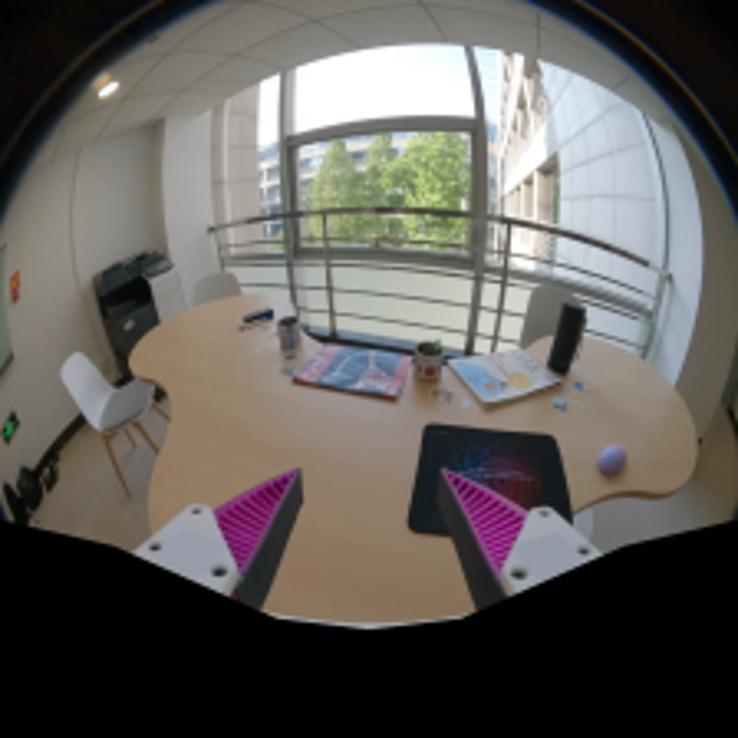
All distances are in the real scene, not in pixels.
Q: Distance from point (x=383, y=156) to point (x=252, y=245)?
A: 1.46 m
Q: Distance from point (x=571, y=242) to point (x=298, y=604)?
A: 2.16 m
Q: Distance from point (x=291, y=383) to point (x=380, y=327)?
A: 1.62 m
